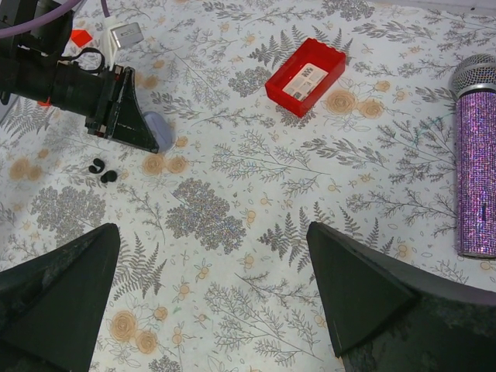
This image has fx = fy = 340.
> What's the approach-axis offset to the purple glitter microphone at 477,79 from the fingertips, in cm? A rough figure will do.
Estimated 26 centimetres.
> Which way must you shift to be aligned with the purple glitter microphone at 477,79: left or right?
From what I can see, right.
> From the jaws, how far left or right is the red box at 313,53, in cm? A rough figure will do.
That's 14 centimetres right.
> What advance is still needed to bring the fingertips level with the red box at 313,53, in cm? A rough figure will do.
The red box at 313,53 is 38 centimetres ahead.
